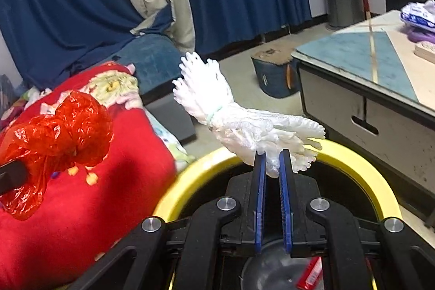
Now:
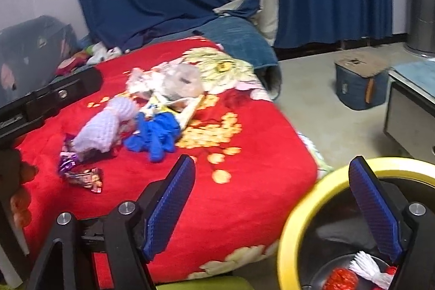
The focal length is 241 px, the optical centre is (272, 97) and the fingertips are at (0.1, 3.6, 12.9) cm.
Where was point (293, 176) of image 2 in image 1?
[148, 170]
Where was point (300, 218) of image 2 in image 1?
[166, 209]
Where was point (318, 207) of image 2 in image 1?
[184, 197]
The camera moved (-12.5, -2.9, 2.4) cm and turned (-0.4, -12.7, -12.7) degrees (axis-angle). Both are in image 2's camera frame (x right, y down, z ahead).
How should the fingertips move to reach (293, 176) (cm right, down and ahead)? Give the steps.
Same point in image 1: (148, 170)
Lens distortion: too large to triangulate
Depth ≈ 24.4 cm
Right of the camera ≈ 2.3 cm
Down from the camera ≈ 8.3 cm
Offset = (right, down, depth) − fingertips = (2.3, 8.3, 24.4) − (0.1, 3.6, 12.9) = (2.2, 4.7, 11.5) cm
Between the fingers? no
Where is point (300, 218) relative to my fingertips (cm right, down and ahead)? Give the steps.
Same point in image 1: (166, 209)
Lens distortion: too large to triangulate
Depth ≈ 24.3 cm
Right of the camera ≈ 3.1 cm
Down from the camera ≈ 13.4 cm
Offset = (right, down, depth) − fingertips = (3.1, 13.4, 24.3) − (0.1, 3.6, 12.9) = (3.0, 9.8, 11.4) cm
Between the fingers? no
